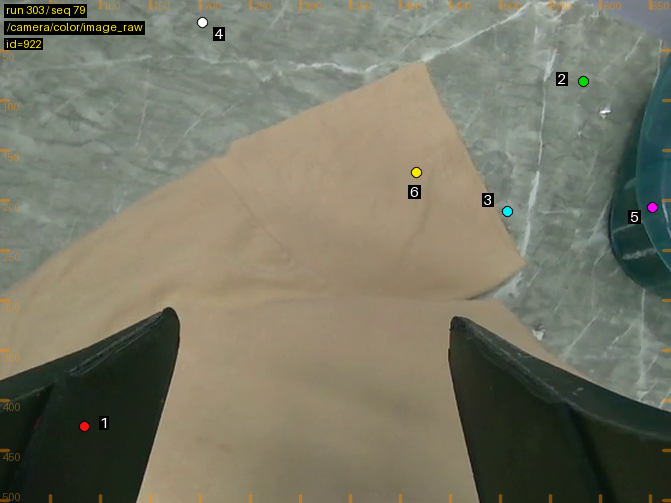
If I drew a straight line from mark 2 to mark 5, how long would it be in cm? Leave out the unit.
15.3
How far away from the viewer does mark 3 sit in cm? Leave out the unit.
36.6
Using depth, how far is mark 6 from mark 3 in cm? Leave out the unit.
7.8
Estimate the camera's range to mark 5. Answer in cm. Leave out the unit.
29.8
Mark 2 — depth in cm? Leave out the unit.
39.9
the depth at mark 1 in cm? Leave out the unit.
9.3
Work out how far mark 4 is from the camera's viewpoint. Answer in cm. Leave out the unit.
35.0
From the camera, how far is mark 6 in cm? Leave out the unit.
35.9
